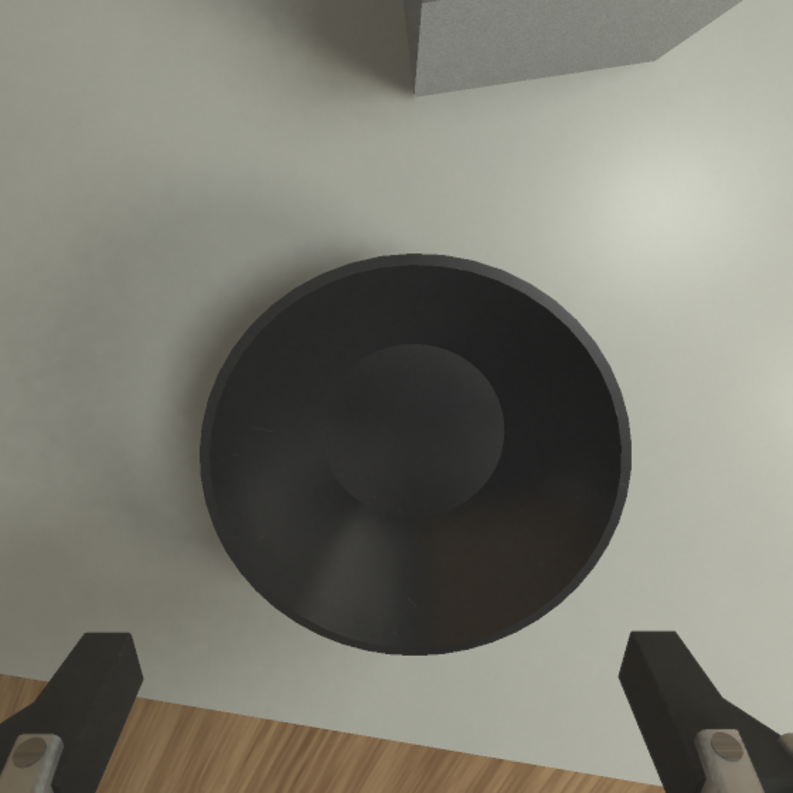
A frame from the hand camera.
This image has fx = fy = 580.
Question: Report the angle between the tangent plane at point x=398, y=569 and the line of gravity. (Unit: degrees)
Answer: about 39 degrees

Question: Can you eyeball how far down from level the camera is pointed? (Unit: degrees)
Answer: about 74 degrees

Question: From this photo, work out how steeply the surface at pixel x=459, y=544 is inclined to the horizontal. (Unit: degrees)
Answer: about 50 degrees

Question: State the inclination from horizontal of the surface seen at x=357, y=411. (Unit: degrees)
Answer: about 0 degrees

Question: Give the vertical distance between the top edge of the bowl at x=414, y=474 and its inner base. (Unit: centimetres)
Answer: about 3.5 cm

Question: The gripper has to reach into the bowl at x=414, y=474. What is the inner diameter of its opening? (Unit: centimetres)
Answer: about 11.7 cm

